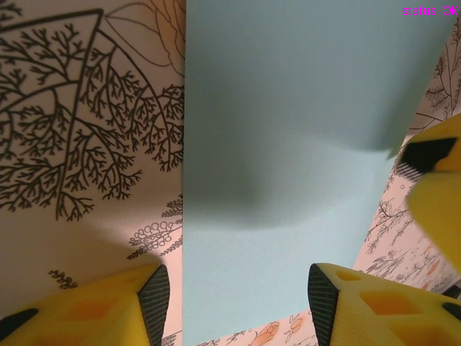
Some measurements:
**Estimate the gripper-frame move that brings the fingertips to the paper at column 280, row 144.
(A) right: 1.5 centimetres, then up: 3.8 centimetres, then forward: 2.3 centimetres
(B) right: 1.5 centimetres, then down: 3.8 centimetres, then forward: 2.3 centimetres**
A

